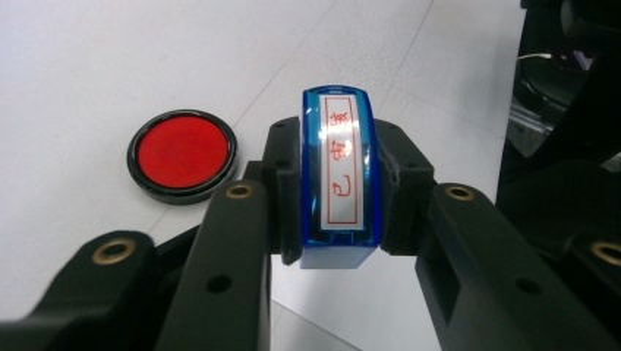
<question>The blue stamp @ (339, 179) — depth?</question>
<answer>Approximately 93 millimeters.</answer>
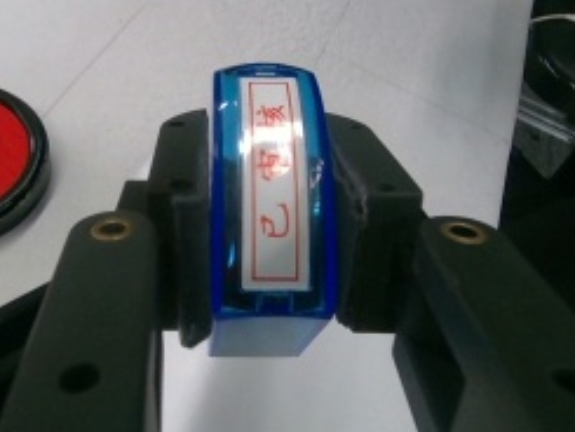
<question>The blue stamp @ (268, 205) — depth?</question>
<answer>Approximately 93 millimeters.</answer>
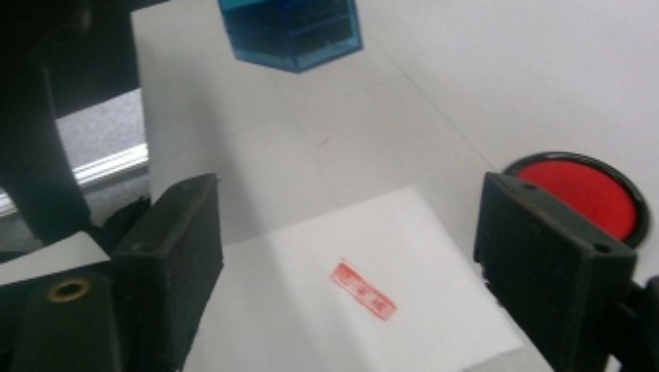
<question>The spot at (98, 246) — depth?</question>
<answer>Approximately 288 millimeters.</answer>
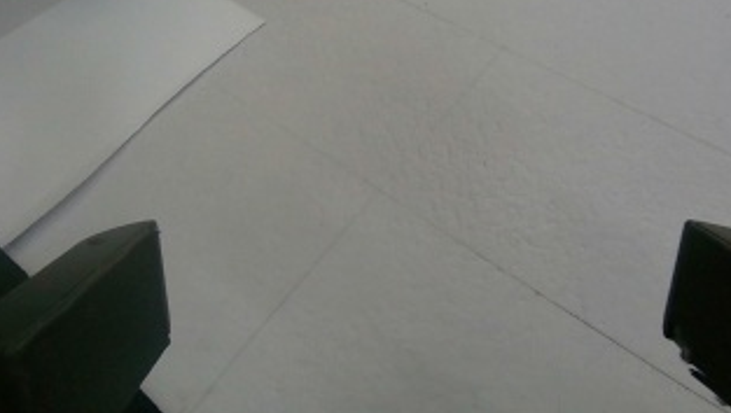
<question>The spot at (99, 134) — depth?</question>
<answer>Approximately 221 millimeters.</answer>
